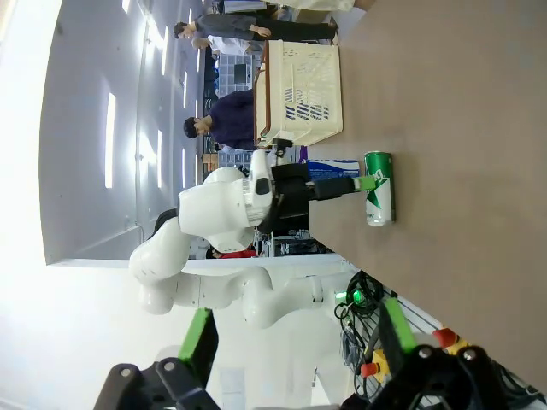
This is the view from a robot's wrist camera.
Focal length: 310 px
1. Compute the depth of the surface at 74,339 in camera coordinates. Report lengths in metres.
1.43
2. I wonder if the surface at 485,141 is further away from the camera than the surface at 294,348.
no
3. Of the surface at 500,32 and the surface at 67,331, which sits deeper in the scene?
surface at 67,331
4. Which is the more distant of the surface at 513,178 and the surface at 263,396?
surface at 263,396
